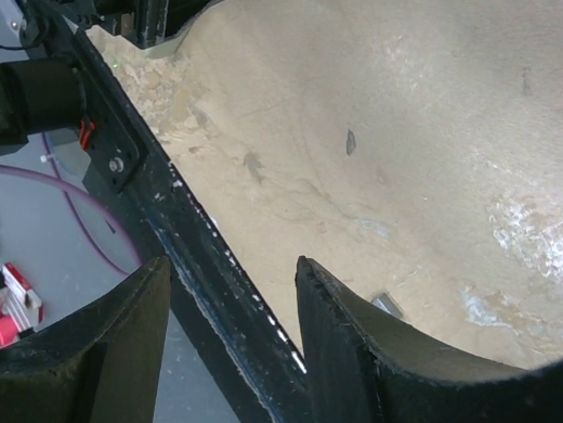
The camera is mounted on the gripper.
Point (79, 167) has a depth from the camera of 46 centimeters.
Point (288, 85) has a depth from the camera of 28 centimeters.
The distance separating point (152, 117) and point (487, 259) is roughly 27 centimeters.
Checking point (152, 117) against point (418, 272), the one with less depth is point (418, 272).
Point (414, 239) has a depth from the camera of 27 centimeters.
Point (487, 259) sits 25 centimeters from the camera.
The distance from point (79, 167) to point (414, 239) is 35 centimeters.
